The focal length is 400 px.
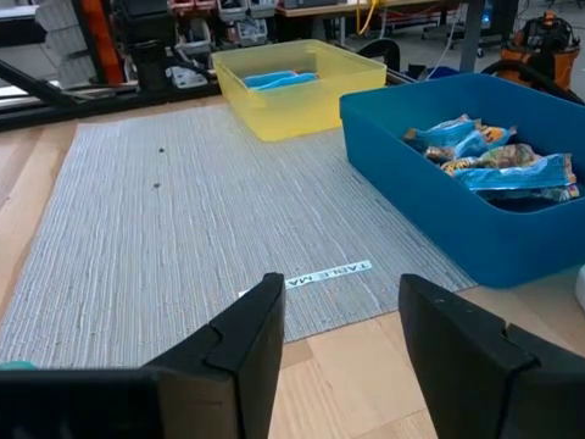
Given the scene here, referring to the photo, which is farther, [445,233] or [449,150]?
[449,150]

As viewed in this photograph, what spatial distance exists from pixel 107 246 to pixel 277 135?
246 mm

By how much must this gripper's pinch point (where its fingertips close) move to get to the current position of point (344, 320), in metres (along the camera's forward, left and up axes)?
(0.142, -0.019, -0.045)

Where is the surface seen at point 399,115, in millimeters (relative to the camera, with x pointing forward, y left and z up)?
(440, -119, 116)

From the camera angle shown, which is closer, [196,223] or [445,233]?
[445,233]

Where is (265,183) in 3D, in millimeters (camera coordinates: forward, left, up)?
(410, 28, 37)

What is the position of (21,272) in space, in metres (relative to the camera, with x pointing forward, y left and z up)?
(0.322, 0.217, -0.043)

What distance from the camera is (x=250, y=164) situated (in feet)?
1.482

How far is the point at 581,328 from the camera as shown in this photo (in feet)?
0.751

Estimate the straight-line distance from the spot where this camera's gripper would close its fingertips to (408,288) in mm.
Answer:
19

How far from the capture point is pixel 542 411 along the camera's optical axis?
0.052 metres

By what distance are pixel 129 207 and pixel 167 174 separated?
0.068 metres

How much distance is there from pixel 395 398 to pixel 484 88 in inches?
15.00

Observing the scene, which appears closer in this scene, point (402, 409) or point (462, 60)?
point (402, 409)

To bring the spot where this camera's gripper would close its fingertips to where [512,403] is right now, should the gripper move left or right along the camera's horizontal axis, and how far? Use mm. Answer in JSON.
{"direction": "right", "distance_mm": 19}

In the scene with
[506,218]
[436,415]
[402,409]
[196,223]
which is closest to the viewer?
[436,415]

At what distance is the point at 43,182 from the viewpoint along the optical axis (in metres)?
0.456

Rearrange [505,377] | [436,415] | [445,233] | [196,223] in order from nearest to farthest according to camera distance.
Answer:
[505,377] < [436,415] < [445,233] < [196,223]

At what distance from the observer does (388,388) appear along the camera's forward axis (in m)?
0.210

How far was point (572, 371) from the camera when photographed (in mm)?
56

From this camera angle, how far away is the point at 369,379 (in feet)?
0.704

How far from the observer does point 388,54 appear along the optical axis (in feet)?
2.442

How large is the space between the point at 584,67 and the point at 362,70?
378.1 centimetres

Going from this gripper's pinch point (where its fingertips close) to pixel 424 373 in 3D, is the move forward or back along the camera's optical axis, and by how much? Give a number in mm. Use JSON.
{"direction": "back", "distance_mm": 20}

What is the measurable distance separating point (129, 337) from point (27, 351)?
0.064m

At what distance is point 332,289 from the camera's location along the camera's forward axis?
0.275 meters

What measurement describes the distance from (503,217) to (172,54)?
2.028 ft
